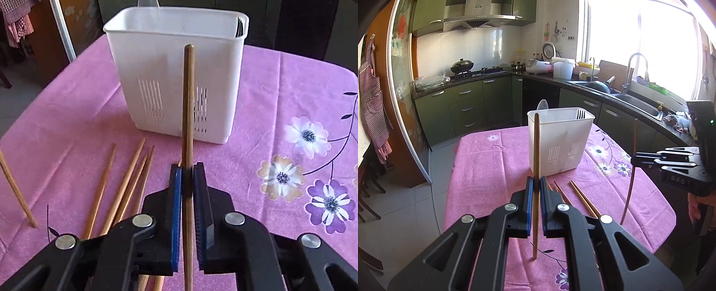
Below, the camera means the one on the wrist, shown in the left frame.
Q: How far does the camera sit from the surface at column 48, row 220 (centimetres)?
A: 26.1 centimetres
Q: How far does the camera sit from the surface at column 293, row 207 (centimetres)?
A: 25.4 centimetres
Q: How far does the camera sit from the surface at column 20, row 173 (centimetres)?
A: 30.4 centimetres
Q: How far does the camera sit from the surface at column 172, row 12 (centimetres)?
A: 24.0 centimetres
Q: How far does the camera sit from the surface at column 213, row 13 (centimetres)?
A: 22.9 centimetres
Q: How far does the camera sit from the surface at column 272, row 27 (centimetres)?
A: 152.8 centimetres
